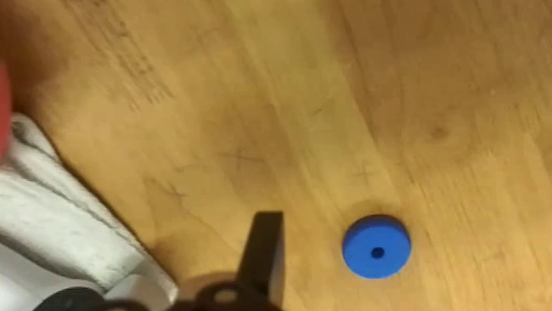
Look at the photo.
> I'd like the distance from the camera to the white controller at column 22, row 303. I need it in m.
0.308 meters.
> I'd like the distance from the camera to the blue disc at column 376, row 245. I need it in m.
0.332 meters.
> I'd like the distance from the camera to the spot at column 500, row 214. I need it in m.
0.335 meters.
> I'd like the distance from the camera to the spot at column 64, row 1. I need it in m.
0.281 meters.
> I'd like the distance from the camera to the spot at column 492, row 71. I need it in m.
0.296 meters.
